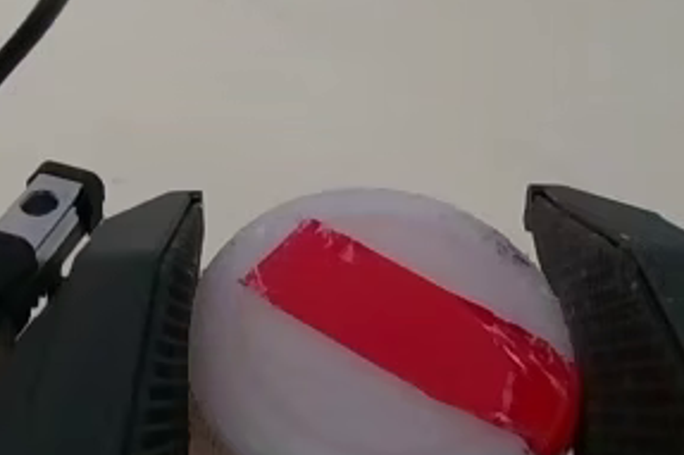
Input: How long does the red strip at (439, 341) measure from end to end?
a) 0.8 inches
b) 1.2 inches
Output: b
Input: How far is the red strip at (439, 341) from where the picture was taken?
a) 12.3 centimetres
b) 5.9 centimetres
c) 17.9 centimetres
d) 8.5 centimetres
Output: d
